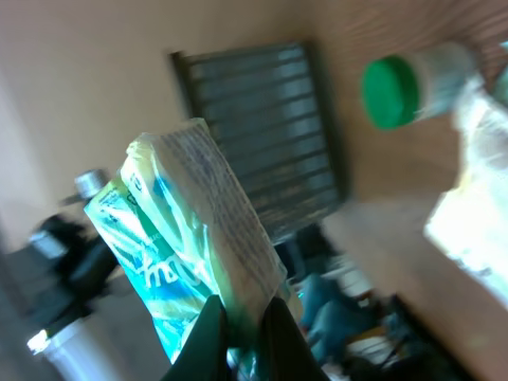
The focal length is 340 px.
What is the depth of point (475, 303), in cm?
40.8
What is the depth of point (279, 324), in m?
0.074
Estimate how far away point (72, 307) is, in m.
0.475
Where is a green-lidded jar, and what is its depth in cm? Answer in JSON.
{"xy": [412, 80], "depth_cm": 29.5}
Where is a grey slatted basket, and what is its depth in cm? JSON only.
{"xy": [254, 89], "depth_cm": 61.4}
